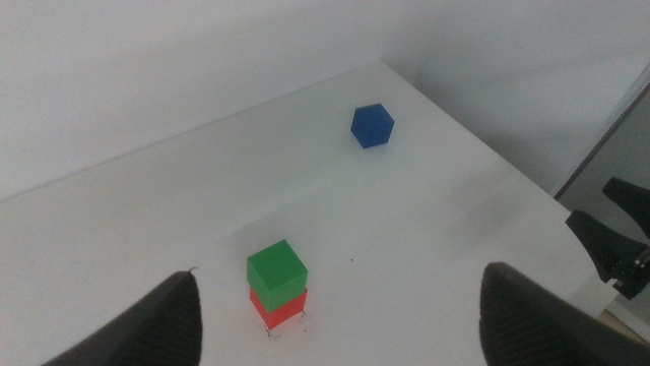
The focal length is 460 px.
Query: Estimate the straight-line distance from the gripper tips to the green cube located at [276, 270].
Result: approx. 39.1 cm
